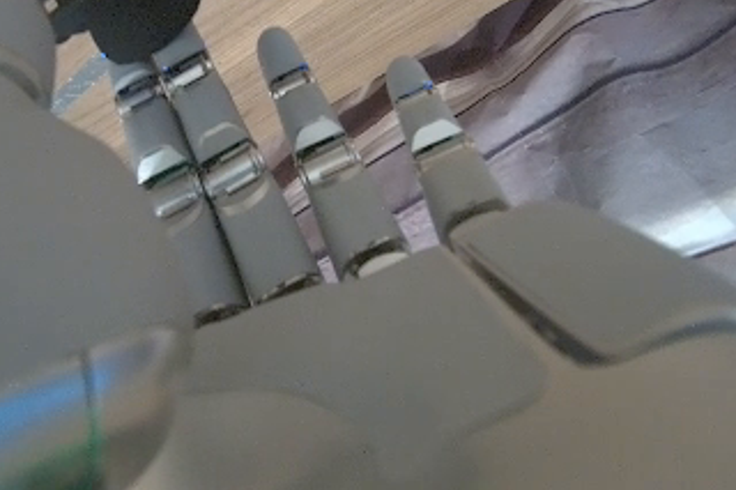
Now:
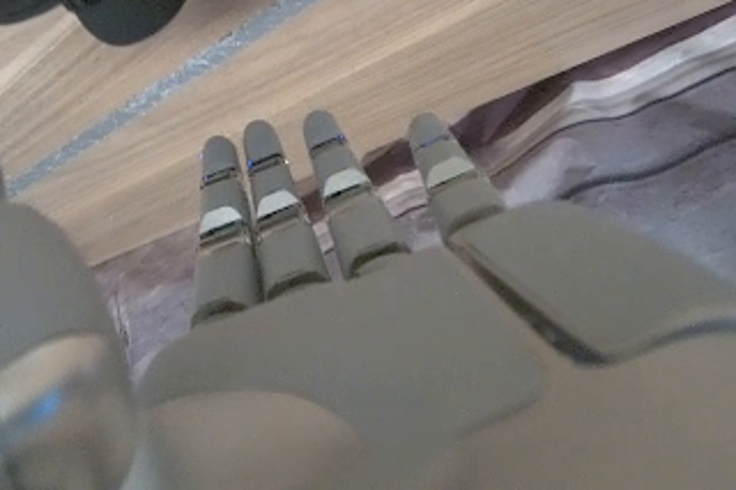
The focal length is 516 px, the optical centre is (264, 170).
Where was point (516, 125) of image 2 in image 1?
[528, 30]
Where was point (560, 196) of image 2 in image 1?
[579, 96]
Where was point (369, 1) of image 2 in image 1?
out of view
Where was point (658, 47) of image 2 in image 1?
out of view
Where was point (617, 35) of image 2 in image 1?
out of view
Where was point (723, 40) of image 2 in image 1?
out of view
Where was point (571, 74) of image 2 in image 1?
out of view
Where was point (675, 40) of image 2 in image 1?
out of view
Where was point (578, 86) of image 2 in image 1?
out of view
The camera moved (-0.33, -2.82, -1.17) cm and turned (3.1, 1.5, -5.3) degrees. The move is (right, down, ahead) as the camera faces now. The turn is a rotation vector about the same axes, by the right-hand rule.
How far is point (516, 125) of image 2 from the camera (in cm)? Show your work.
Same point in image 1: (528, 30)
Lens distortion: small, but non-square pixels can throw off triangulation
Estimated depth: about 44.5 cm
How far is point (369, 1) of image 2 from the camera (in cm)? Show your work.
Same point in image 1: out of view, so can't triangulate
Estimated depth: about 26.9 cm
